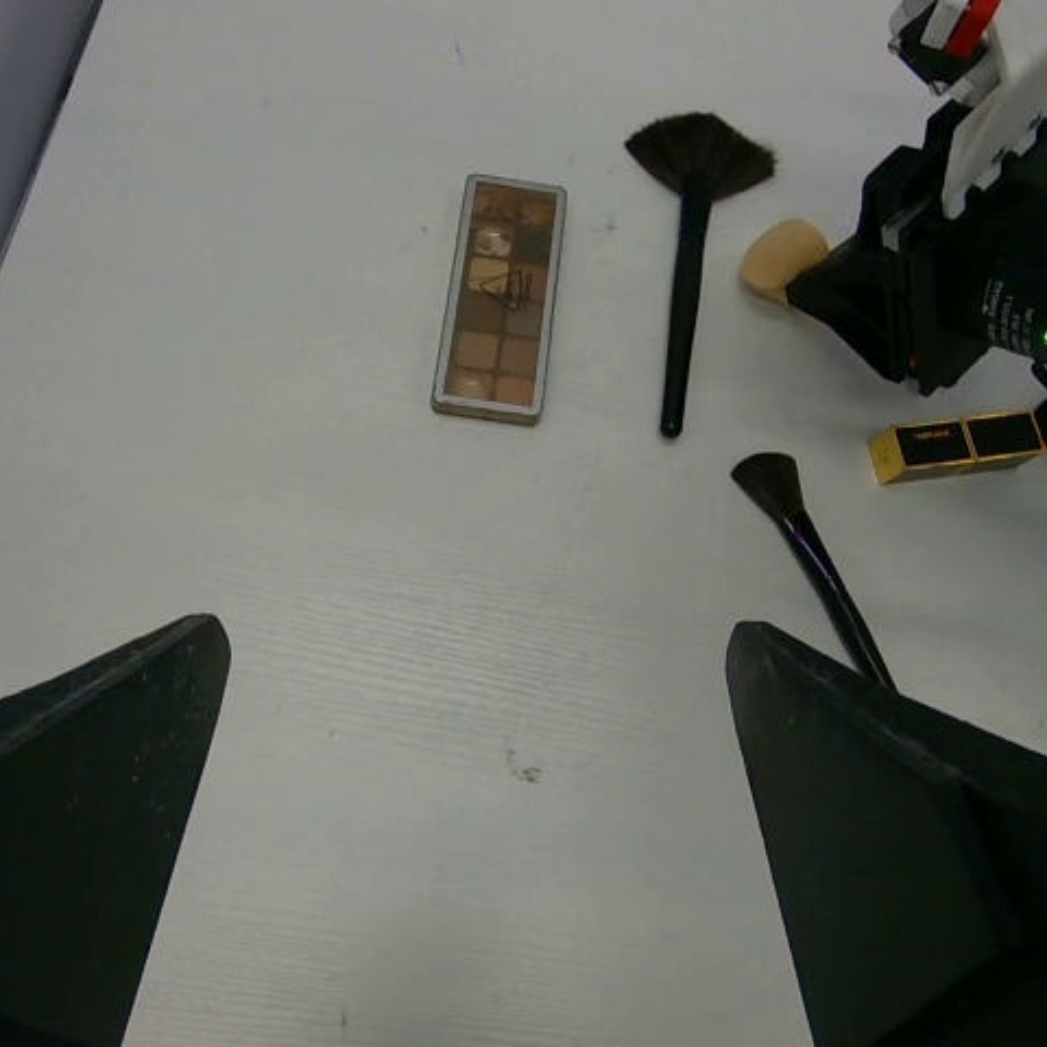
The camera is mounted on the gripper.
**If the image is cropped to the columns between its right edge and the brown palette @ 496,347's center, is the small brush @ 694,153's center inside the crop?**
Yes.

**To make space for a caption beside the small brush @ 694,153, away from the brown palette @ 496,347, should the image be padded on the left or right edge?**
Right.

**If paint floods the photo upward from the bottom, does the small brush @ 694,153 stay clear of it longer than the brown palette @ 496,347?**
Yes.

